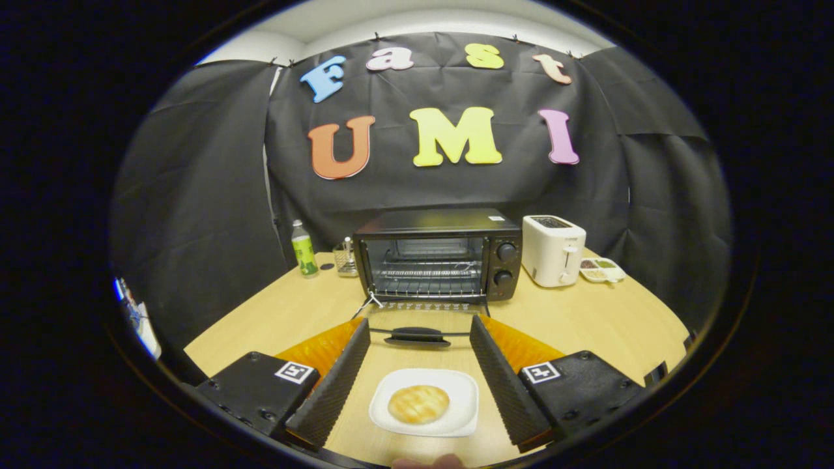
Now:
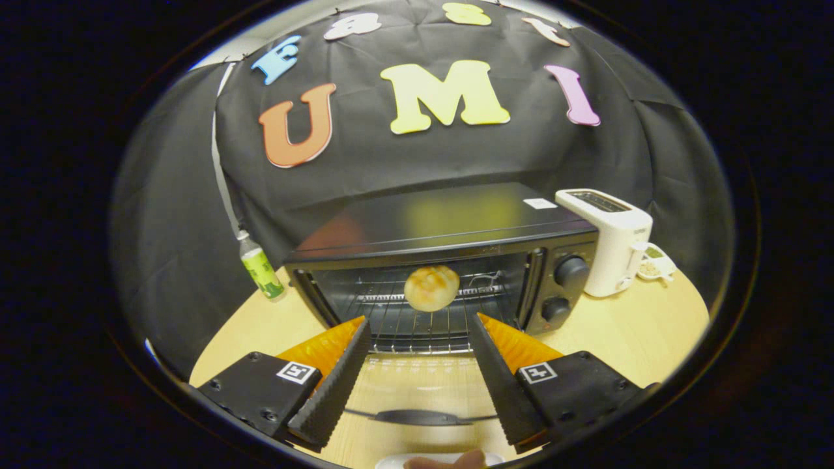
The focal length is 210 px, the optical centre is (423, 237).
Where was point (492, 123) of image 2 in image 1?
[488, 163]
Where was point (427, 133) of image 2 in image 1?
[439, 167]
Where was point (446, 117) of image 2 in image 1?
[454, 157]
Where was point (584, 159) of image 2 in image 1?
[561, 192]
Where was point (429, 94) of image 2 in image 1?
[444, 137]
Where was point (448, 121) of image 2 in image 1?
[455, 160]
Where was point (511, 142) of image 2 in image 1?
[500, 179]
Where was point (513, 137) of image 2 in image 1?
[503, 174]
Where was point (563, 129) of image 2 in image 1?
[545, 168]
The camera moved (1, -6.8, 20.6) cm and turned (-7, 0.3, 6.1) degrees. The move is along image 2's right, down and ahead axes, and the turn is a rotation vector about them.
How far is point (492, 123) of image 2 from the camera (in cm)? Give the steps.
Same point in image 1: (488, 163)
Lens distortion: too large to triangulate
Estimated depth ~ 48.8 cm
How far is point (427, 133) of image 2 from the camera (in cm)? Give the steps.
Same point in image 1: (439, 167)
Lens distortion: too large to triangulate
Estimated depth ~ 51.0 cm
